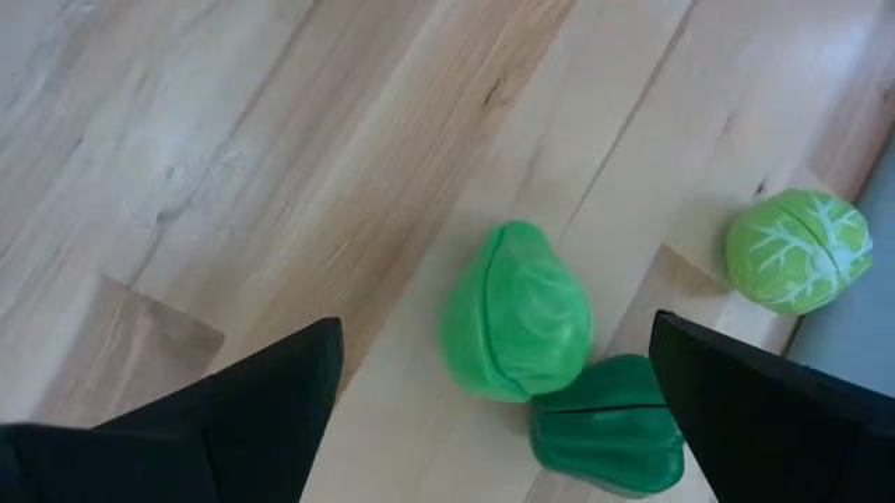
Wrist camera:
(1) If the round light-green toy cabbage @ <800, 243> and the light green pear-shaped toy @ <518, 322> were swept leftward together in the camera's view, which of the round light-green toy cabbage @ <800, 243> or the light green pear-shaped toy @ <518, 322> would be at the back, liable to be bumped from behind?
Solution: the round light-green toy cabbage
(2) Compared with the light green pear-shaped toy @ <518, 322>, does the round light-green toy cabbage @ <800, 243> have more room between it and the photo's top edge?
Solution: no
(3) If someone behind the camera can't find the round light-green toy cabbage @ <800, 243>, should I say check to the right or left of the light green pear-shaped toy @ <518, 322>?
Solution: right
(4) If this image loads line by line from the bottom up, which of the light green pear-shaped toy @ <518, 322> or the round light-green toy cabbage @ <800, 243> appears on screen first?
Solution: the light green pear-shaped toy
